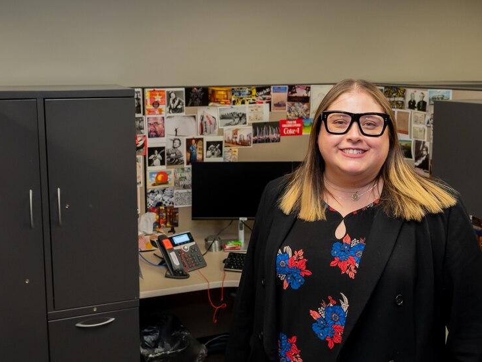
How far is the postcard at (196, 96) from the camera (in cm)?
313.9
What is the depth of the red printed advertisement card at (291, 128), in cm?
330.7
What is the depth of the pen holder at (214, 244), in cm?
314.8
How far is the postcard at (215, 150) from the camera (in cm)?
320.5
